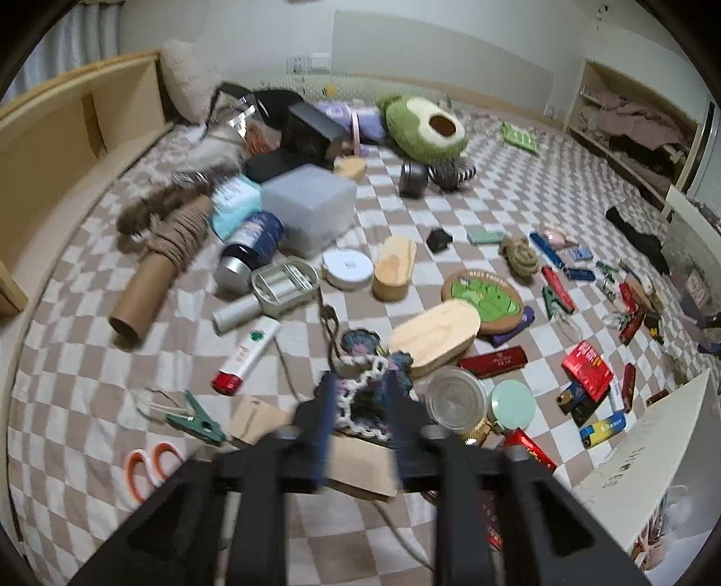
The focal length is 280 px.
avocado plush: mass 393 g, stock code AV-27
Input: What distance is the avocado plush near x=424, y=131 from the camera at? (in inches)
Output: 17.5
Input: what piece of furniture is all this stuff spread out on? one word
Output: Bed
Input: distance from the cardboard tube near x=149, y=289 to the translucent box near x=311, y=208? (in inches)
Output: 7.3
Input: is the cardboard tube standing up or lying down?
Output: It's lying on its side.
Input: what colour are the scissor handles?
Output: orange and white
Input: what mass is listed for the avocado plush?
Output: 393 g
